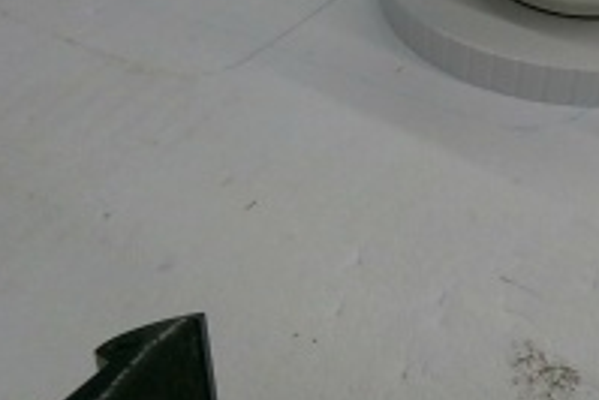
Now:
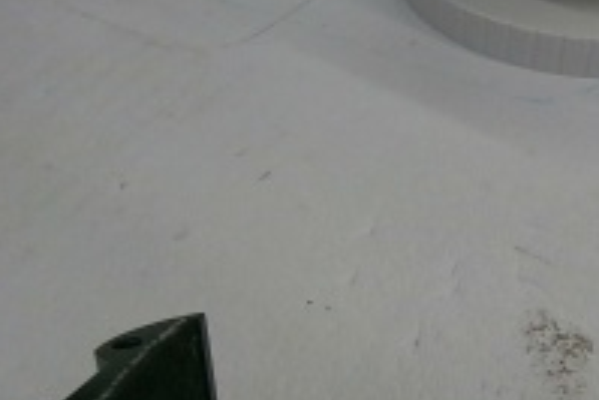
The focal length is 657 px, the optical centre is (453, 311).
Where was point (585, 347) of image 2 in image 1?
[571, 378]
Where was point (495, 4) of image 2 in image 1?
[480, 33]
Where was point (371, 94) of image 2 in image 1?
[357, 122]
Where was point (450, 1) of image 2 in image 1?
[435, 30]
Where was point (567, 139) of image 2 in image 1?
[552, 168]
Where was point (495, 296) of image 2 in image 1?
[481, 327]
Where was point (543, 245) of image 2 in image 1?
[529, 275]
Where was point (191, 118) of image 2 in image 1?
[176, 147]
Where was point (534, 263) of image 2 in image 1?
[520, 293]
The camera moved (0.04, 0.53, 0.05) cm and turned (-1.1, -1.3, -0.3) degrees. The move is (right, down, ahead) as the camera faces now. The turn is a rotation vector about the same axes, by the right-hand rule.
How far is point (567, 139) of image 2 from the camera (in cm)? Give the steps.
Same point in image 1: (552, 168)
Lens distortion: small
With the camera's turn undone = (552, 168) rotated by (1.1, 1.3, 0.3) degrees = (569, 155)
Parallax in y = 155 - 139 = 16 px
Pixels from centre = 155 - 311 = -156 px
Depth = (focal length * move down - pixels from centre * move ahead) / parallax = (657 * 0.53 - (-156) * 0.05) / 16 = (348.21 - (-7.8)) / 16 = 356.01 / 16 = 22.3 cm
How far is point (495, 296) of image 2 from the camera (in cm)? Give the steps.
Same point in image 1: (481, 327)
Lens distortion: small
With the camera's turn undone = (481, 327) rotated by (1.1, 1.3, 0.3) degrees = (496, 315)
Parallax in y = 315 - 296 = 19 px
Pixels from centre = 315 - 311 = 4 px
Depth = (focal length * move down - pixels from centre * move ahead) / parallax = (657 * 0.53 - 4 * 0.05) / 19 = (348.21 - 0.2) / 19 = 348.01 / 19 = 18.3 cm
